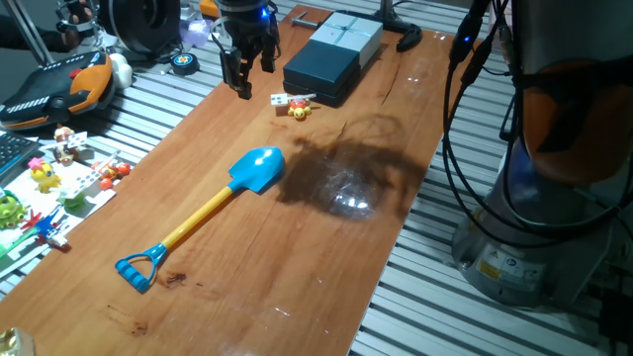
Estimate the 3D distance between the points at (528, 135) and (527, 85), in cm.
5.7
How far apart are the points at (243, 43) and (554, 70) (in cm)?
46.6
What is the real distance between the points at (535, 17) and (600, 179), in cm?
19.0
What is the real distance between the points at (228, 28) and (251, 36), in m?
0.038
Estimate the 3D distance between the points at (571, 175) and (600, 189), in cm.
3.8
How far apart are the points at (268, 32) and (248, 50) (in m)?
0.083
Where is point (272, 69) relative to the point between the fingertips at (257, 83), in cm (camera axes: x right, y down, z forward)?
2.6, -3.0, 1.8
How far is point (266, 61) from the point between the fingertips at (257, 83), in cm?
4.7
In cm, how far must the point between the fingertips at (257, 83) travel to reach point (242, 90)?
5.9
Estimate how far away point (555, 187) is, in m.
0.527
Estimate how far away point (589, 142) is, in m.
0.478
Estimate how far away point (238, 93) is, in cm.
79.7
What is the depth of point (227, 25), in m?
0.724
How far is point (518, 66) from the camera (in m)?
0.512
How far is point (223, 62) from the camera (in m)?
0.740
